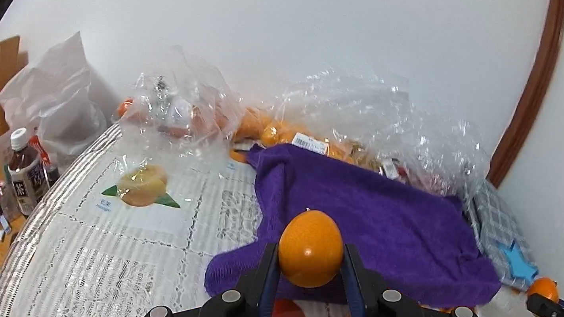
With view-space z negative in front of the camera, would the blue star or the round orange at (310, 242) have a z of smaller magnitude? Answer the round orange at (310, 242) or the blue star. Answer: the round orange
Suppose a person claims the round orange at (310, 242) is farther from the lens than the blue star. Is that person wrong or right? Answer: wrong
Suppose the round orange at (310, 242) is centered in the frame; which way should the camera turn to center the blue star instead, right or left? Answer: right
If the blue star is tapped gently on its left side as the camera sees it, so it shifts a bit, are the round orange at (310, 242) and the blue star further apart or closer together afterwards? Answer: further apart
